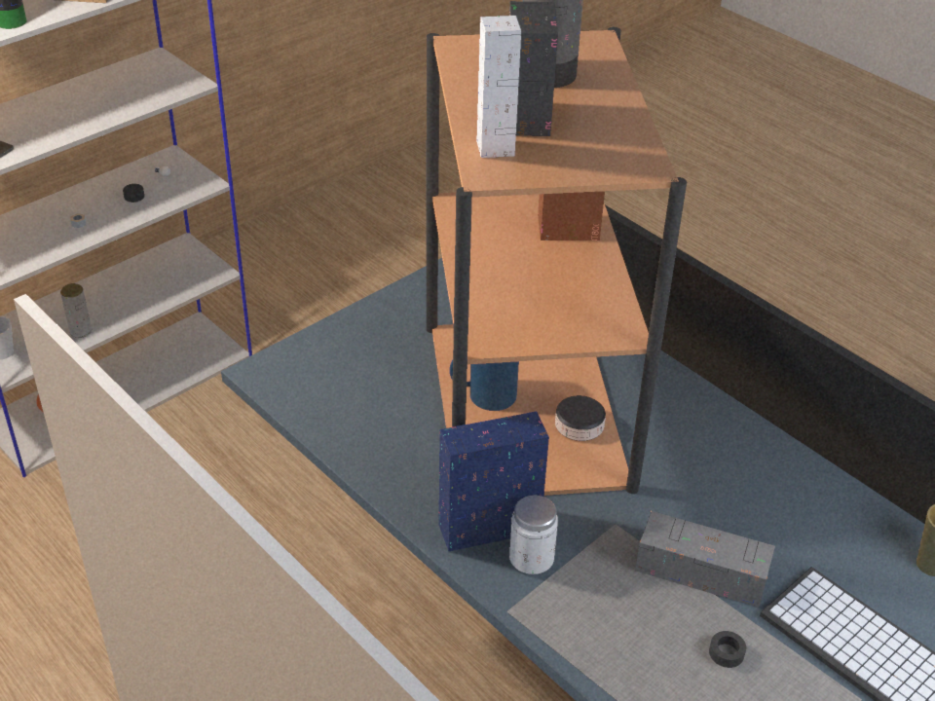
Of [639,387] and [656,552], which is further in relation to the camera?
[639,387]

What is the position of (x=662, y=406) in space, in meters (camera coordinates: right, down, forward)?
(0.347, 0.099, 2.304)

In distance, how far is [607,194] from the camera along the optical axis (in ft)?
13.878

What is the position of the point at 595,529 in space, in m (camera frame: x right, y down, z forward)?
(0.205, 0.287, 2.082)

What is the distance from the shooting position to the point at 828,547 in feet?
6.768

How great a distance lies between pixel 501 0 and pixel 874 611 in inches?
114.98

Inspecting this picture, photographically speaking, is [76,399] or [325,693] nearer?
[325,693]

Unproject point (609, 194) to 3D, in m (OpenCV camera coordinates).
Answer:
(0.462, -0.509, 4.230)

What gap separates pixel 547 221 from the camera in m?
2.127

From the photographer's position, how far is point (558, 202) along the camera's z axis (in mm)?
2102

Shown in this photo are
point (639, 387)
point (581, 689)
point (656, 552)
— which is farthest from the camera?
point (639, 387)

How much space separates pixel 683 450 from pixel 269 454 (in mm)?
1393

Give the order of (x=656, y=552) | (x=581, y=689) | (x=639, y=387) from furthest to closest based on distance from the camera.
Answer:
(x=639, y=387)
(x=656, y=552)
(x=581, y=689)

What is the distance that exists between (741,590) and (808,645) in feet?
0.408

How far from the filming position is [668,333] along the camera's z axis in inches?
97.57

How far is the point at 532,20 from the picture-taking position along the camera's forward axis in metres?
1.757

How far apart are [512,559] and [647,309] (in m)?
0.690

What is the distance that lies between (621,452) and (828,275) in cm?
195.4

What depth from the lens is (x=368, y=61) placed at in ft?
13.397

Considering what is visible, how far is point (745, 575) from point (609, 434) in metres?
0.393

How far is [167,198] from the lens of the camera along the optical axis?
316.4 centimetres

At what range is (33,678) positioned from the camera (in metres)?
2.780

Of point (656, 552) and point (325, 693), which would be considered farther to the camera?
point (656, 552)
